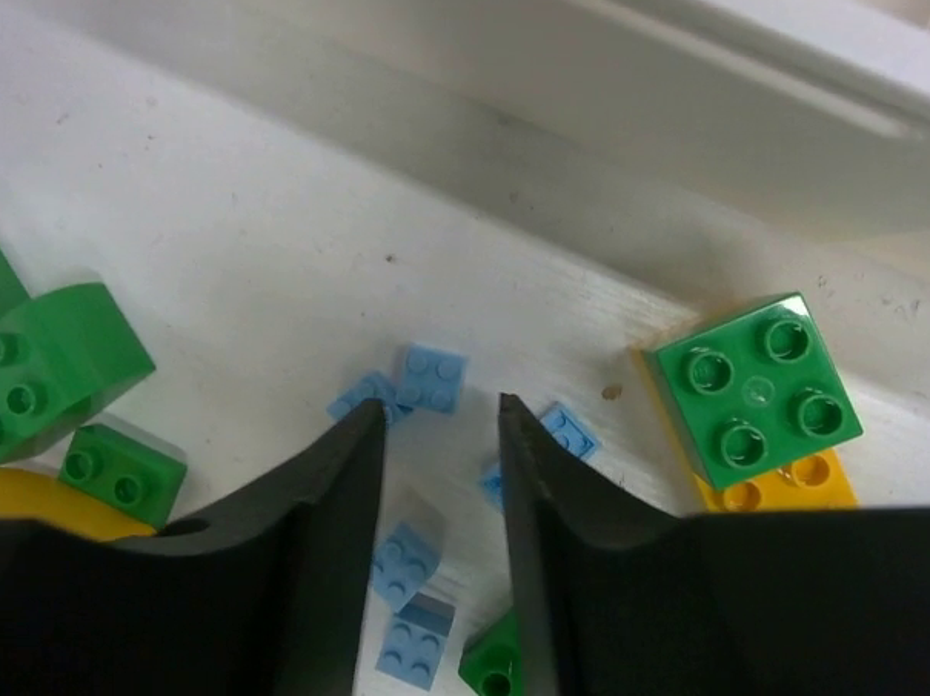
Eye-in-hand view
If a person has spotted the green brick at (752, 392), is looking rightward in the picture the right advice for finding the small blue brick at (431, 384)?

No.

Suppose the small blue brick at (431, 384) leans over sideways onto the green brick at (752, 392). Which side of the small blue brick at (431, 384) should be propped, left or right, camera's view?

Right.

